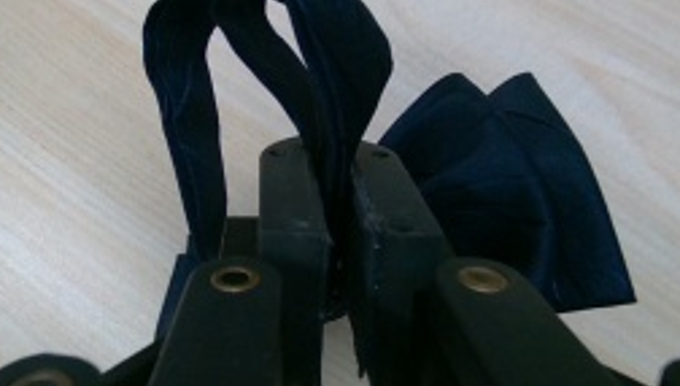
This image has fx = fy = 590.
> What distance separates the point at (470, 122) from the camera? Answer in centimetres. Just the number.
12.2
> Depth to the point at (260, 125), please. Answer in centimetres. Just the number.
18.0
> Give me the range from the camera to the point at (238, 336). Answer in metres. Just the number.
0.063
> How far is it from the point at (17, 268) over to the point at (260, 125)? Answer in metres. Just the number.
0.087
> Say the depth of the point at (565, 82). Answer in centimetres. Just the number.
18.4
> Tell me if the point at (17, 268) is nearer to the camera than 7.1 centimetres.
no
